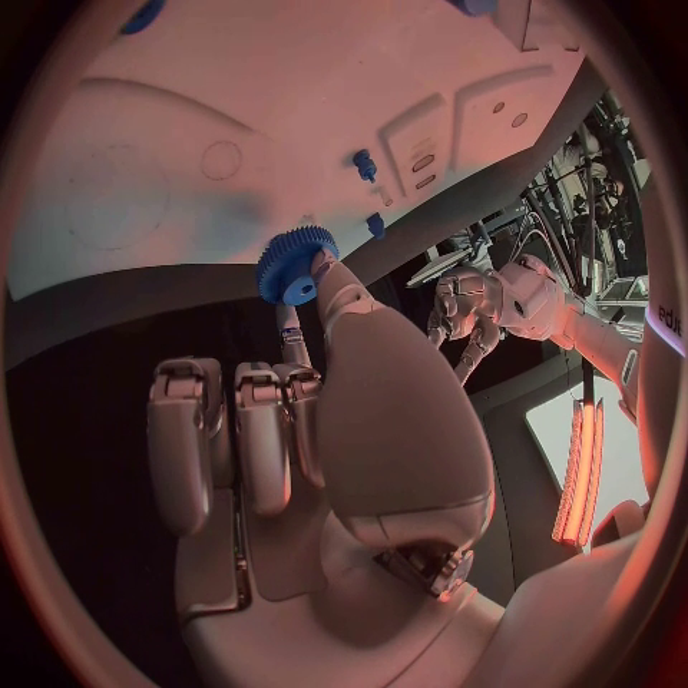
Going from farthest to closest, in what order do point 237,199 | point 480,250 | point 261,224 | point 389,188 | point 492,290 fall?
point 480,250
point 492,290
point 389,188
point 261,224
point 237,199

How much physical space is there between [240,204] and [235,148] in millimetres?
42

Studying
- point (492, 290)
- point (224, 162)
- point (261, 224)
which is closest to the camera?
point (224, 162)

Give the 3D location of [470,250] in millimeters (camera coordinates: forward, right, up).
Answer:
(1239, 1043, 596)

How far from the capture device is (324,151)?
10.7 centimetres

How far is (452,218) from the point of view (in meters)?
0.36

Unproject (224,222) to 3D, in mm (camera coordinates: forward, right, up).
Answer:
(120, -87, 74)

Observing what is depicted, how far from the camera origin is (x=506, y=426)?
1.68 m

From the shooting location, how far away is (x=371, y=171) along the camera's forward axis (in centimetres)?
12.2

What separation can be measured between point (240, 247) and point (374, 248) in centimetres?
27.0

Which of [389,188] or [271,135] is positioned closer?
[271,135]

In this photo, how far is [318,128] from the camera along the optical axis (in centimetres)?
8.8

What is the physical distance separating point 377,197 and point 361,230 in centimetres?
6.2

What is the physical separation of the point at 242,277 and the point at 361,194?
16.0cm

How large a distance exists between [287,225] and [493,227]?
1.34 metres

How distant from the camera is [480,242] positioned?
40.88 inches

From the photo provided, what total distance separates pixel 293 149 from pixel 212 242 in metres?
0.09

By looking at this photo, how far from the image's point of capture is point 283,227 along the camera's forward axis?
0.17 metres

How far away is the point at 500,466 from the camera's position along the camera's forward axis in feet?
4.49

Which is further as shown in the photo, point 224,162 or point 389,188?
point 389,188

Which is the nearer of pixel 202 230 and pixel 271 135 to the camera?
pixel 271 135

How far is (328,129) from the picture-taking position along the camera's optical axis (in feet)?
0.30

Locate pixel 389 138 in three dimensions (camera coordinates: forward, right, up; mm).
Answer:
(105, 36, 118)
